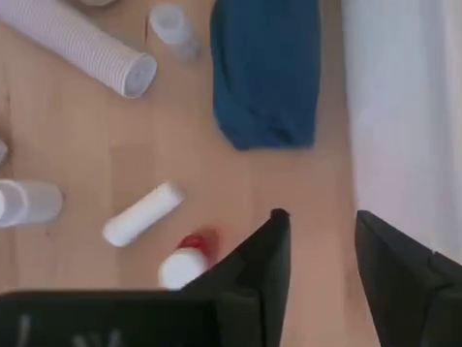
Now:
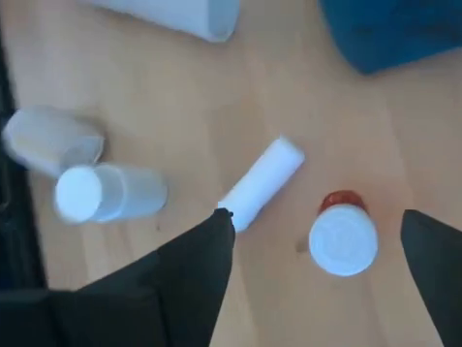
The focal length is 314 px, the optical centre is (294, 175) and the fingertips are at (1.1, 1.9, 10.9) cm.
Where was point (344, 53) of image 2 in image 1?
[224, 134]
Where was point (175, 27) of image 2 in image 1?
[95, 80]
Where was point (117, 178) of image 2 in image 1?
[18, 193]
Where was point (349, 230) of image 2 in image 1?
[188, 269]
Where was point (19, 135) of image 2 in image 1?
out of view
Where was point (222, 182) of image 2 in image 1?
[112, 206]
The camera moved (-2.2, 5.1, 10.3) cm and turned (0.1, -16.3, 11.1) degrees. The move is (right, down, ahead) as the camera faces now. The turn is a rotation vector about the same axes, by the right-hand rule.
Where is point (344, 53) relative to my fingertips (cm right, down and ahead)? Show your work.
In image 1: (224, 134)
Lens distortion: small
Without the rotation = (224, 134) rotated by (-0.1, 16.3, -11.1) degrees = (308, 141)
Disparity in y = 141 - 53 = 88 px
Pixels from centre = 141 - 175 = -34 px
Depth = (focal length * move down - pixels from centre * move ahead) / disparity = (314 * 5.1 - (-34) * 10.3) / 88 = (1601.4 - (-350.2)) / 88 = 1951.6 / 88 = 22.2 cm
Right of the camera = (x - centre x) * depth / focal length = (344 - 294) * 22.2 / 314 = 3.5 cm
Down from the camera = (y - centre y) * depth / focal length = (53 - 175) * 22.2 / 314 = -8.6 cm
Offset = (right, down, depth) - fingertips = (3.5, -8.6, 22.2) - (1.1, 1.9, 10.9) = (2.4, -10.5, 11.3) cm
Between the fingers? no
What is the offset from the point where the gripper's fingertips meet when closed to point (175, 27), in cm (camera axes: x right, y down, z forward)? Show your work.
In image 1: (95, 80)
Lens distortion: small
Without the rotation = (95, 80) rotated by (-0.1, 16.3, -11.1) degrees = (191, 120)
Disparity in y = 120 - 27 = 93 px
Pixels from centre = 120 - 175 = -55 px
Depth = (focal length * move down - pixels from centre * move ahead) / disparity = (314 * 5.1 - (-55) * 10.3) / 93 = (1601.4 - (-566.5)) / 93 = 2167.9 / 93 = 23.3 cm
Right of the camera = (x - centre x) * depth / focal length = (175 - 294) * 23.3 / 314 = -8.8 cm
Down from the camera = (y - centre y) * depth / focal length = (27 - 175) * 23.3 / 314 = -11.0 cm
Offset = (right, down, depth) - fingertips = (-8.8, -11.0, 23.3) - (1.1, 1.9, 10.9) = (-9.9, -12.9, 12.4) cm
Between the fingers? no
